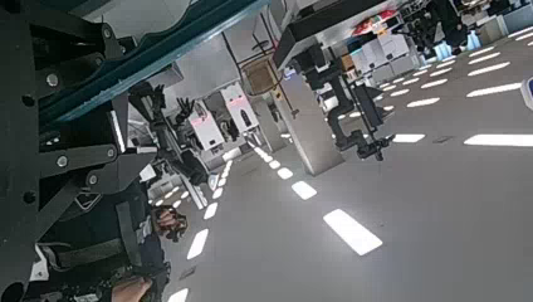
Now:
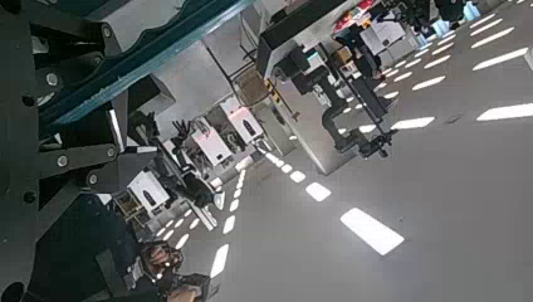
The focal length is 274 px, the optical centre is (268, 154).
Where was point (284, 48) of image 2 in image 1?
[306, 42]
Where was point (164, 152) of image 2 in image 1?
[166, 126]
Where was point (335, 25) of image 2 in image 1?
[354, 29]
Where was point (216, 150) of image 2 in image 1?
[210, 135]
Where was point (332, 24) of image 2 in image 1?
[352, 28]
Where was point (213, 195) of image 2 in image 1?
[207, 175]
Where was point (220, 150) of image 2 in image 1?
[214, 135]
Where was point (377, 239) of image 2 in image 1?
[357, 240]
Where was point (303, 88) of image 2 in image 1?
[315, 84]
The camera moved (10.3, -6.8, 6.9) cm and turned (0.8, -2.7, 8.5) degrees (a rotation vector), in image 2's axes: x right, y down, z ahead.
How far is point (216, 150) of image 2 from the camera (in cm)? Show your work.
Same point in image 1: (210, 135)
Lens distortion: small
With the camera's turn undone = (210, 135) rotated by (-0.8, 2.7, -8.5) degrees = (221, 147)
Disparity in x = 221 - 216 = 5 px, too small to triangulate
Estimated depth ≈ 617.9 cm
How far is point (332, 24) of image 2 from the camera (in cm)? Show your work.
Same point in image 1: (352, 28)
Lens distortion: small
With the camera's turn undone = (352, 28) rotated by (-0.8, 2.7, -8.5) degrees = (346, 19)
Disparity in x = 346 - 332 = 14 px
Pixels from centre = 346 - 268 = 78 px
Depth = (focal length * move right - pixels from centre * move ahead) / disparity = (274 * 10.3 - 78 * 6.9) / 14 = (2822.2 - 538.2) / 14 = 2284 / 14 = 163.1 cm
